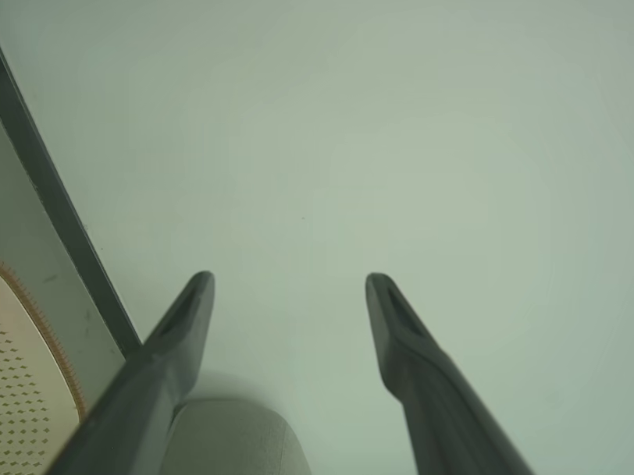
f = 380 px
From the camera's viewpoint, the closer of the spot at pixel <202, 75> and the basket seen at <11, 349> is the basket seen at <11, 349>.
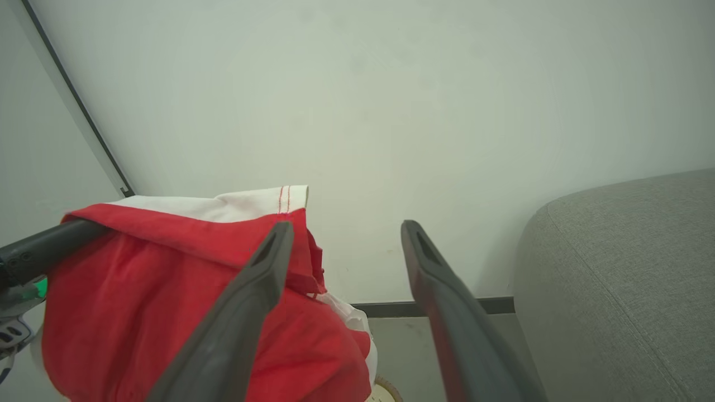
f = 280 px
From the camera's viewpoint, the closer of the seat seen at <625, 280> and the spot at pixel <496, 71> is the seat seen at <625, 280>.
